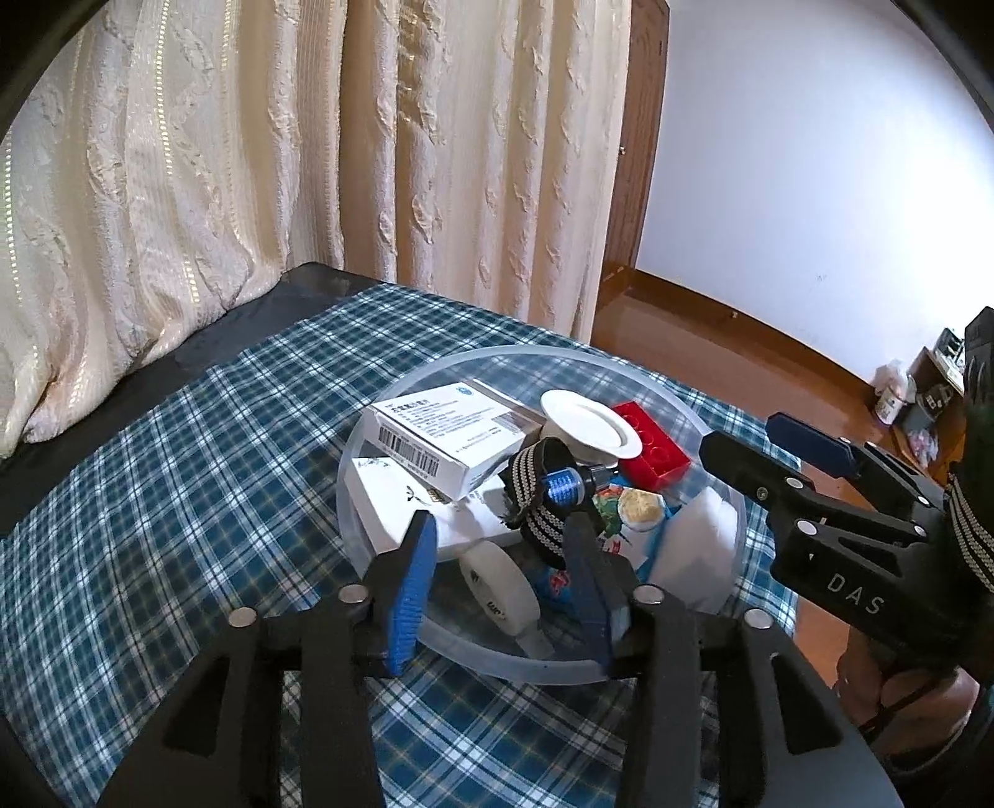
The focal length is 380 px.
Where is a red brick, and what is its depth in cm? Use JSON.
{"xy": [652, 448], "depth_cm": 22.4}
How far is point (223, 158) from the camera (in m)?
0.300
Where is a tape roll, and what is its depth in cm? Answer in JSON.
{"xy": [497, 585], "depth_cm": 14.3}
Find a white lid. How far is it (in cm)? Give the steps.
Pixel: (590, 423)
Edges: (540, 401), (632, 457)
Size in the image = sqrt((632 - 540)^2 + (457 - 401)^2) = 108 px
Physical size: about 5.8 cm
Distance from the camera = focal length * physical size / size in the image = 380 * 5.8 / 108 = 20.4 cm
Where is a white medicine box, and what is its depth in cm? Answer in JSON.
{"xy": [447, 436], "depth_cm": 17.8}
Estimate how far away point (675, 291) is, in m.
2.170
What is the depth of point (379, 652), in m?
0.062
